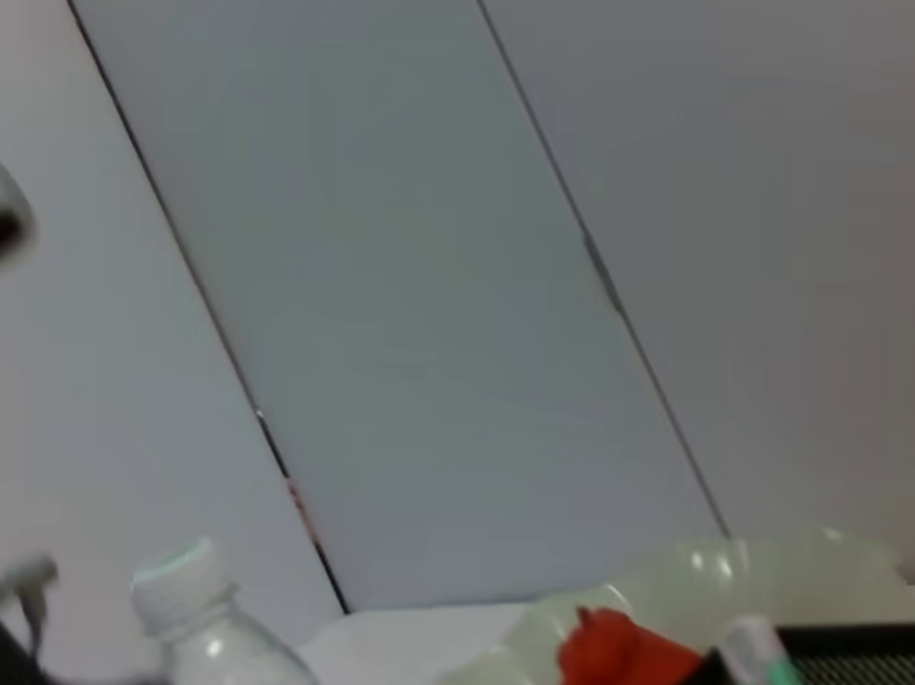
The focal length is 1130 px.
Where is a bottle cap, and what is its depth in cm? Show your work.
Position in the image: (175, 588)
Edge pixels: (136, 609), (223, 564)
Size in pixels = √((223 - 136)² + (609 - 564)²) = 98 px
Real size ≈ 3.1 cm
Distance = focal length · real size / size in pixels = 1130 · 3.1 / 98 = 35.7 cm
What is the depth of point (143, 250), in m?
0.943
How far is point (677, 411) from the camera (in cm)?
63.1
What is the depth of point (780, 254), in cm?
55.4
